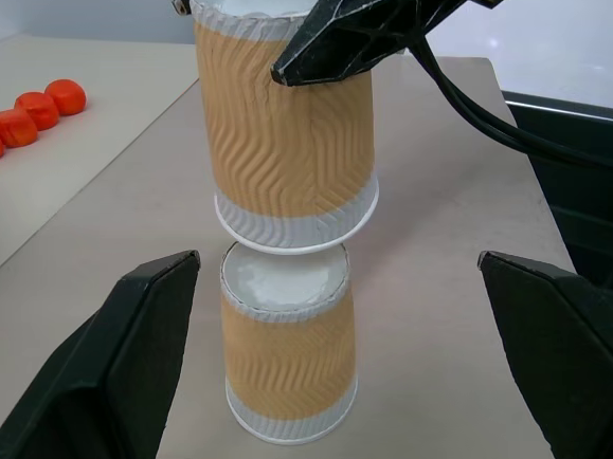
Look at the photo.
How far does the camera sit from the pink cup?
No pink cup in view.
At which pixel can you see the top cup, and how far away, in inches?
(284, 132), 4.7 in
